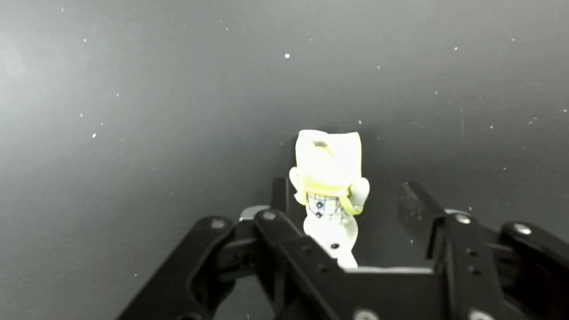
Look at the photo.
Compute the depth of the tabletop at column 155, row 133 in camera coordinates.
(1) 0.193m
(2) 0.393m
(3) 0.095m
=> (1) 0.193m
How far apart are the tabletop at column 155, row 133 and the white figurine at column 328, row 189 in real space, point to point?
(1) 0.107m
(2) 0.490m
(3) 0.050m
(4) 0.228m
=> (1) 0.107m
How much more distant than the white figurine at column 328, row 189 is the spot at pixel column 486, row 176?
(1) 0.037m
(2) 0.144m
(3) 0.073m
(4) 0.019m
=> (1) 0.037m
From the camera's viewpoint, is the spot at pixel column 446, row 215 closer in than the spot at pixel column 466, row 238?
(1) Yes
(2) No
=> (2) No
What distance is the spot at pixel column 60, row 78 from the camera at?
(1) 0.180m
(2) 0.047m
(3) 0.092m
=> (1) 0.180m
